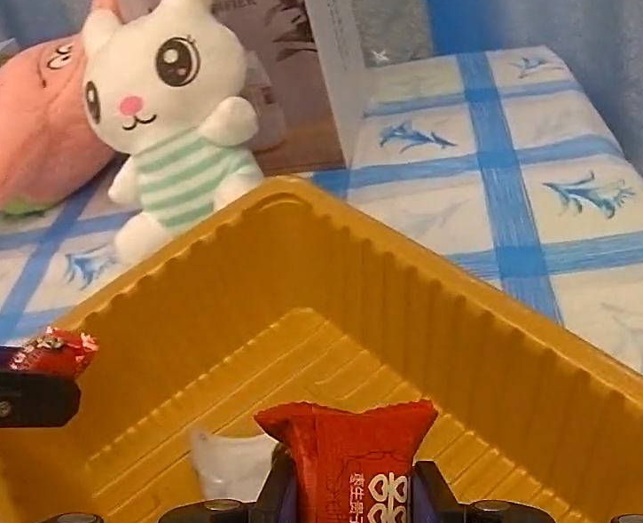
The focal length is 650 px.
(1) Is the surface at (107, 377) more distant from the camera than 60 cm?
Solution: no
(2) what depth is the surface at (597, 18) at
Give it in centimeters. Number only.
Solution: 55.7
(3) I need to know if the surface at (600, 217) is closer than 30 cm to the camera.
Solution: no
(4) The larger packet at (356, 503) — depth, in centimeters? Number only.
Solution: 12.5
(5) What depth would a depth sensor at the camera report for the surface at (620, 257), in centimeters? Number only.
Solution: 34.5
(6) depth check: the surface at (465, 45) vs the surface at (301, 422), which is farther
Solution: surface at (465, 45)
(7) Tell me the distance from the camera to the surface at (574, 150). Give it in centimeters. Number only.
Solution: 43.5
(8) What distance is there between the surface at (620, 257) and the larger packet at (356, 503), in centimeters? Number only.
Solution: 27.6
